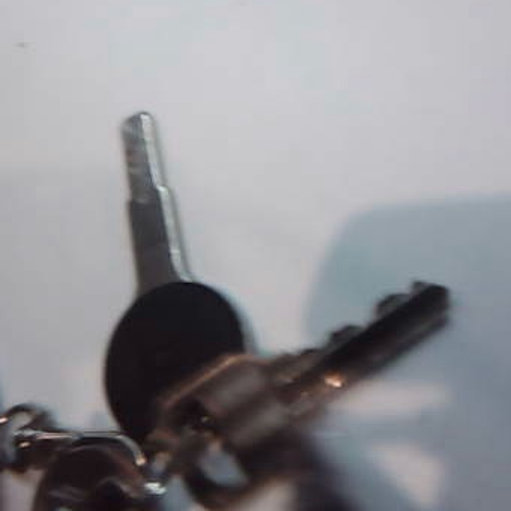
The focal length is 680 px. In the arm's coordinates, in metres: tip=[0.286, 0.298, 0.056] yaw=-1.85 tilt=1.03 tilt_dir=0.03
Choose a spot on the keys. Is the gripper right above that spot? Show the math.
Keys: at (218, 403)
Going straight down, the gripper lands at: (199, 454)
Error right in the picture ≈ 0.004 m
Error up in the picture ≈ 0.007 m
Picture right, in the arm's axes = (cos(yaw), sin(yaw)) = (cos(-1.85), sin(-1.85)) = (-0.276, -0.961)
Picture up, in the arm's axes = (-sin(yaw), cos(yaw)) = (0.961, -0.276)
Move = error right × picture right + error up × picture up = 0.004 × (-0.276, -0.961) + 0.007 × (0.961, -0.276) = (0.006, -0.006) m
Goal = tip + move = (0.286, 0.298) + (0.006, -0.006) = (0.292, 0.292) m
Distance to move = √(0.006² + (-0.006)²) = 0.008 m
Lined up (within 0.02 m)? 0.008 < 0.02, so yes
